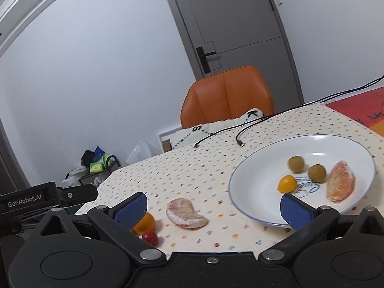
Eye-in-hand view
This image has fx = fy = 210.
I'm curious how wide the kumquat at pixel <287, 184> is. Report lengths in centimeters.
2.8
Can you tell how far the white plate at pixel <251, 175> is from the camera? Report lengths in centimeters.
32.1
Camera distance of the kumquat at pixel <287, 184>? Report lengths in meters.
0.269
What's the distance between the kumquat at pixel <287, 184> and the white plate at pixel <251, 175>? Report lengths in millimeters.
67
